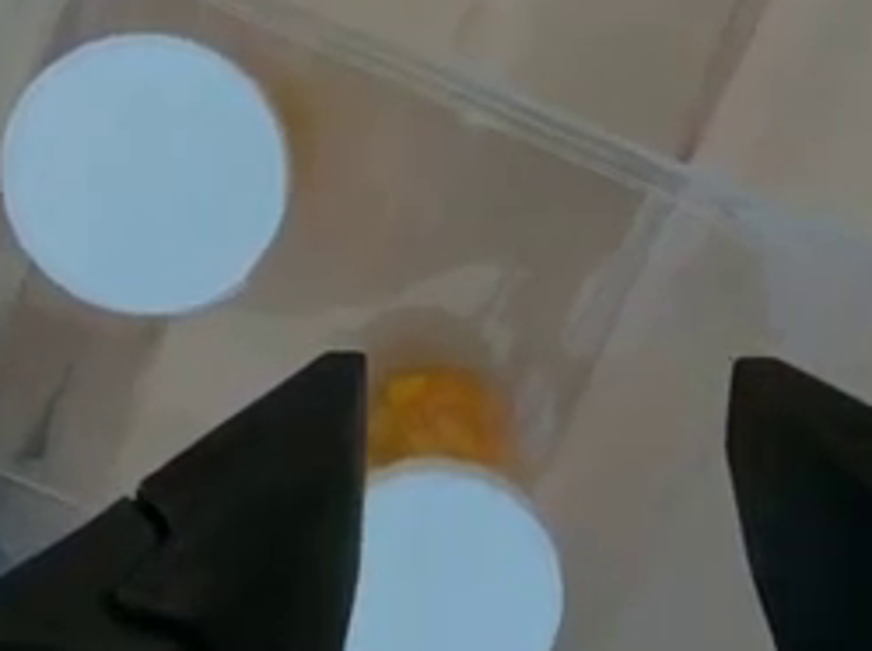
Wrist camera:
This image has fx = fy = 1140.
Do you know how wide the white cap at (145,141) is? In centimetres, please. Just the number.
4.5
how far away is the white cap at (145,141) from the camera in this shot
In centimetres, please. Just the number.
17.8
